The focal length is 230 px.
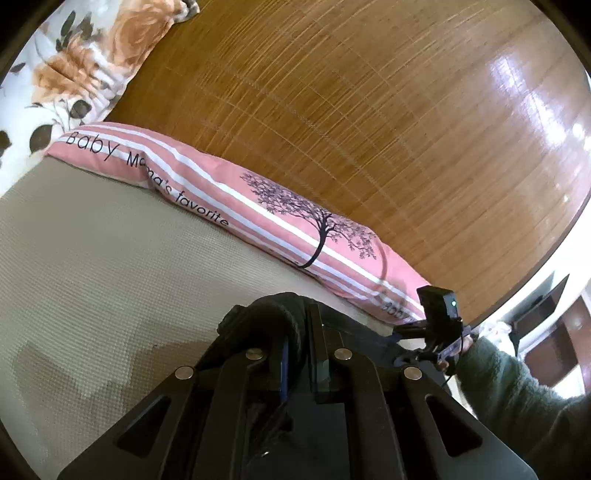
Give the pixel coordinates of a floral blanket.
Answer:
(74, 67)

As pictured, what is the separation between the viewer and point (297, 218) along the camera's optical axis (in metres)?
0.302

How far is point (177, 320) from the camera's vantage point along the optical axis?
182 millimetres

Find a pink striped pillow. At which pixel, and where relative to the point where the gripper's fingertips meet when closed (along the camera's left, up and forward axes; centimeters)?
[236,196], offset (7.2, 10.0, 13.0)

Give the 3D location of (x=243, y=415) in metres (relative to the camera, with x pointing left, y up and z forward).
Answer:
(0.015, -0.047, 0.051)

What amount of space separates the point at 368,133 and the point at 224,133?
10.47 inches

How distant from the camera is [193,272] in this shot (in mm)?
224

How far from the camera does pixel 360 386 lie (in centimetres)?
6.1

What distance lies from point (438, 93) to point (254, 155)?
1.274 ft

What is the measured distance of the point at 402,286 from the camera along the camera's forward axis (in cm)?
40.6

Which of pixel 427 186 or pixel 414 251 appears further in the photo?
pixel 414 251

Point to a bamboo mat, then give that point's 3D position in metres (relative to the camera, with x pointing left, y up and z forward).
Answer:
(369,129), at (-0.135, 0.225, 0.366)

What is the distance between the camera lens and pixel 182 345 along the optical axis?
172 mm

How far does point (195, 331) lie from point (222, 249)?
112 millimetres

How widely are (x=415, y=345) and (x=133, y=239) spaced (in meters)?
0.626

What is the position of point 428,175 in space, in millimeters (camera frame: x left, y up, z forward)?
(-288, 166, 422)

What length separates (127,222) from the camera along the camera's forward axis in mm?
195

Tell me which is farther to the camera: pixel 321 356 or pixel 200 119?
pixel 200 119

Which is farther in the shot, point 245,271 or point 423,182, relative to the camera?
point 423,182

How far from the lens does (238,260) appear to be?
0.909 feet
